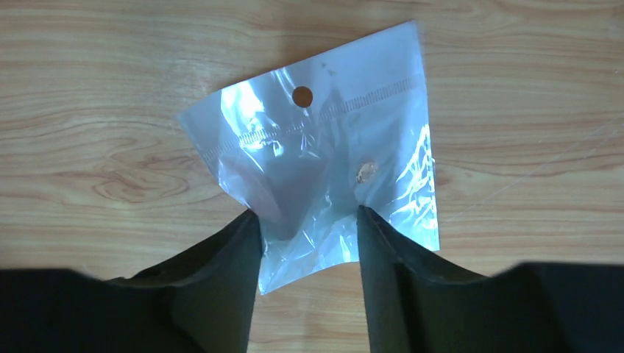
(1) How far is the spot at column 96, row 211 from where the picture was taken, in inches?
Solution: ~6.0 inches
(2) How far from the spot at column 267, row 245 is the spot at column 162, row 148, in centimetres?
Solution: ~6.4 centimetres
